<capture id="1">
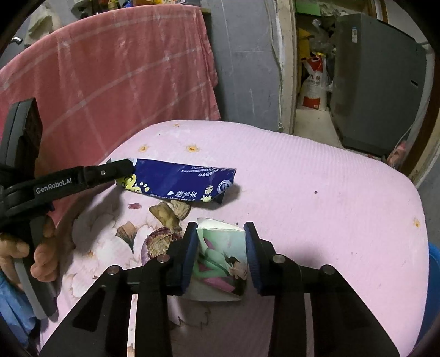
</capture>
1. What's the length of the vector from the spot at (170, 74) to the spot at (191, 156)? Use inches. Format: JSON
{"result_in": 10.1}
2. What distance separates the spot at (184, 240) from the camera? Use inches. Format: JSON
{"result_in": 3.6}
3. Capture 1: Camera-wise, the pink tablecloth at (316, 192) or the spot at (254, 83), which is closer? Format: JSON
{"result": "pink tablecloth at (316, 192)"}
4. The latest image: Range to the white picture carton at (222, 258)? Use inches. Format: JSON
{"result_in": 3.8}
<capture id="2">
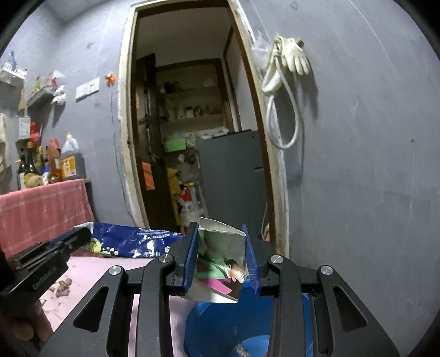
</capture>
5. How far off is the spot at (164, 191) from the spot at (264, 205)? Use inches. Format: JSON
{"result_in": 36.2}
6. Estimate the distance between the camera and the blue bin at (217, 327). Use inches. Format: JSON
{"result_in": 12.5}
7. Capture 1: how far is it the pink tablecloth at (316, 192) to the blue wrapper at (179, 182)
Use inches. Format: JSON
{"result_in": 5.0}
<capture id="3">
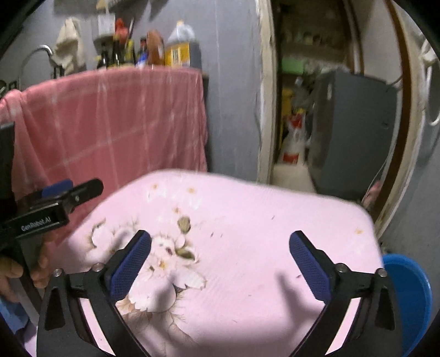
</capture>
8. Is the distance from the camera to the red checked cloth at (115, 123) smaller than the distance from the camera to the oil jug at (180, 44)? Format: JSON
{"result": true}
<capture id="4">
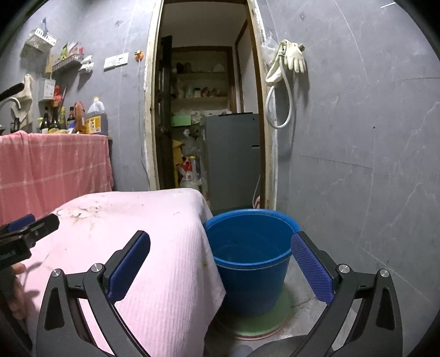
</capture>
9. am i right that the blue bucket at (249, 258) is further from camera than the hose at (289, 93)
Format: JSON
{"result": false}
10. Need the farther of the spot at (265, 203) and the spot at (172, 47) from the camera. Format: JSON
{"result": "spot at (172, 47)"}
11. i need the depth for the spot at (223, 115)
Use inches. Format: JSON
{"result_in": 49.0}
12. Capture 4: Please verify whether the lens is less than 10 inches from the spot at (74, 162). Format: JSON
{"result": false}
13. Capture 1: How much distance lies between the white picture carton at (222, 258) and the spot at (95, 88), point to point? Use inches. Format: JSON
{"result_in": 11.4}
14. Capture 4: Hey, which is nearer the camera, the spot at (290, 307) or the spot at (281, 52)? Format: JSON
{"result": "spot at (290, 307)"}
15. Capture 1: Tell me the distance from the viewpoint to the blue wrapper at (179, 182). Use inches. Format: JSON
{"result_in": 6.1}
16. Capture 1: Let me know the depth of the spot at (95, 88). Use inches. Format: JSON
{"result_in": 7.1}
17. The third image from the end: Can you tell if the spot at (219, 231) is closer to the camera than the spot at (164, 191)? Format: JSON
{"result": true}
